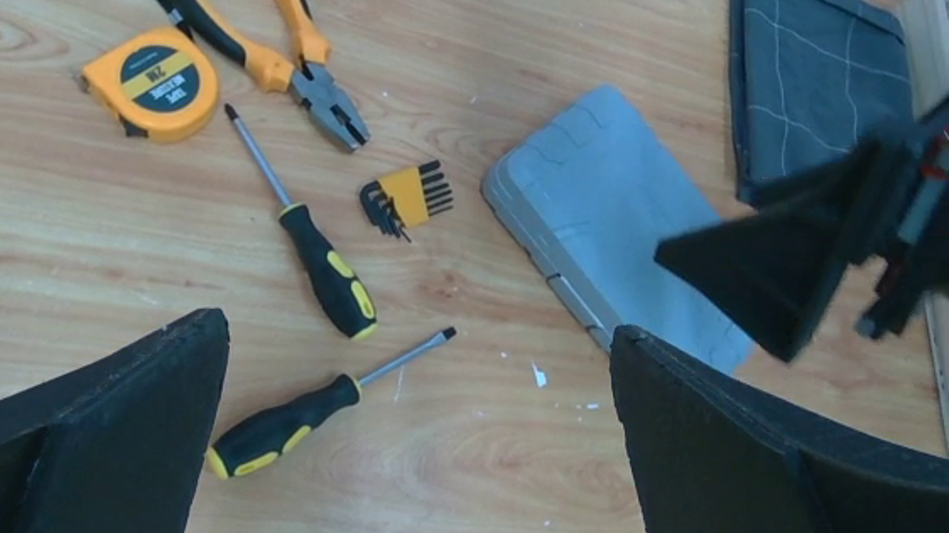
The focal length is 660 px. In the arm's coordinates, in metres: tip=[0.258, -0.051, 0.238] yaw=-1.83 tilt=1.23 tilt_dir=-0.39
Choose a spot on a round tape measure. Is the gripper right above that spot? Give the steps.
Round tape measure: at (156, 81)
Spot straight below the gripper: (274, 406)
Error right in the picture ≈ -0.081 m
Error up in the picture ≈ 0.167 m
Picture right, in the arm's axes = (cos(yaw), sin(yaw)) = (cos(-1.83), sin(-1.83)) = (-0.256, -0.967)
Picture up, in the arm's axes = (-sin(yaw), cos(yaw)) = (0.967, -0.256)
Move = error right × picture right + error up × picture up = -0.081 × (-0.256, -0.967) + 0.167 × (0.967, -0.256) = (0.182, 0.036) m
New position = tip + move = (0.258, -0.051) + (0.182, 0.036) = (0.440, -0.015) m
Length of the move = √(0.182² + 0.036²) = 0.186 m
Lined up (within 0.02 m)? 0.186 ≥ 0.02, so no
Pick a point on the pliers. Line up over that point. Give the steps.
Pliers: at (304, 78)
Spot straight below the gripper: (274, 406)
Error right in the picture ≈ -0.001 m
Error up in the picture ≈ 0.191 m
Picture right, in the arm's axes = (cos(yaw), sin(yaw)) = (cos(-1.83), sin(-1.83)) = (-0.256, -0.967)
Picture up, in the arm's axes = (-sin(yaw), cos(yaw)) = (0.967, -0.256)
Move = error right × picture right + error up × picture up = -0.001 × (-0.256, -0.967) + 0.191 × (0.967, -0.256) = (0.185, -0.048) m
New position = tip + move = (0.258, -0.051) + (0.185, -0.048) = (0.443, -0.099) m
Length of the move = √(0.185² + (-0.048)²) = 0.191 m
Lined up already (within 0.02 m)? 0.191 ≥ 0.02, so no
